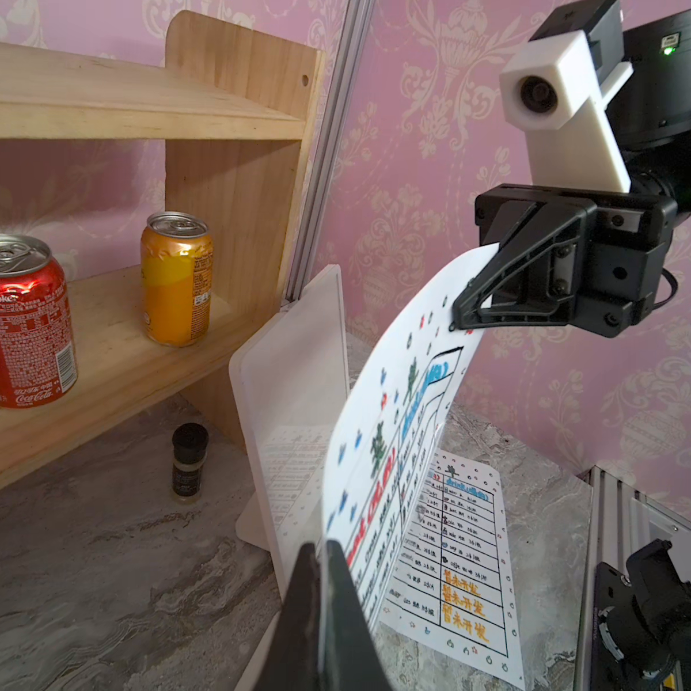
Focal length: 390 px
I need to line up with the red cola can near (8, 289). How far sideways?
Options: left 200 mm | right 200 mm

left 200 mm

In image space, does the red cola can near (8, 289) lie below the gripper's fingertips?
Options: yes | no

no

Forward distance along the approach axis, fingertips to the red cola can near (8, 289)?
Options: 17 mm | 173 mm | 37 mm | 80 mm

173 mm

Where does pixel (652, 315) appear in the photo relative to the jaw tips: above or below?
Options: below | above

above

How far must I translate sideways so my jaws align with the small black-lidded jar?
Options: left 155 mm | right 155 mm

left 155 mm

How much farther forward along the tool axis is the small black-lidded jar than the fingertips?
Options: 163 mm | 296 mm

296 mm

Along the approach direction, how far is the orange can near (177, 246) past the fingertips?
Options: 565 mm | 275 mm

275 mm

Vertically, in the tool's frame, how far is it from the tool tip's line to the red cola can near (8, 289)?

Up 3 mm.

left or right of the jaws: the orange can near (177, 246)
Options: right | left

left

